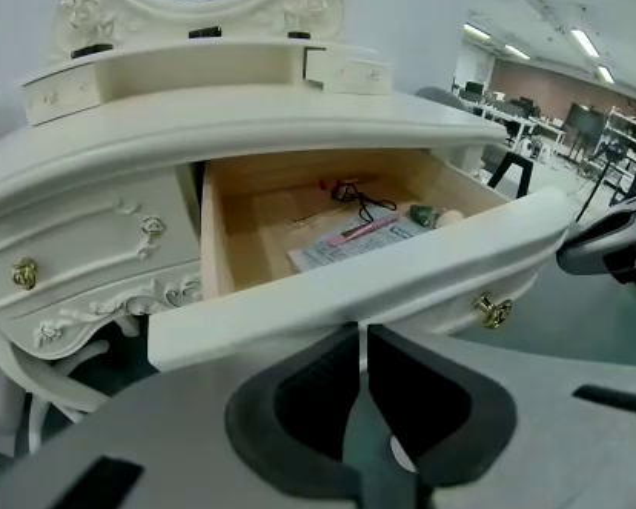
Q1. Tell me the distance from the camera to pixel column 229, row 36.
[1] 0.13 metres
[2] 0.36 metres
[3] 0.21 metres
A1. [2] 0.36 metres

Q2. Check whether the distance from the camera to pixel column 240, row 49 exceeds 0.8 metres.
[1] No
[2] Yes
A2. [1] No

Q3. Pixel column 245, row 88 or pixel column 496, row 245: which one is nearer the camera?
[1] pixel column 496, row 245
[2] pixel column 245, row 88
A3. [1] pixel column 496, row 245

Q4. Roughly how far is pixel column 245, row 88 from pixel column 438, row 77 in the actual scene?
[1] 1.99 metres
[2] 0.68 metres
[3] 1.16 metres
A4. [2] 0.68 metres

Q5. Give me the depth of pixel column 526, row 20.
[1] 1.63 metres
[2] 0.81 metres
A5. [1] 1.63 metres

Q6. How far into the scene is pixel column 438, row 77, counting from the camera?
[1] 0.29 metres
[2] 2.43 metres
[3] 0.59 metres
[4] 1.19 metres
A6. [3] 0.59 metres

Q7. What's the depth of pixel column 498, row 66 in this frame?
[1] 6.57 metres
[2] 12.62 metres
[3] 3.42 metres
A7. [3] 3.42 metres

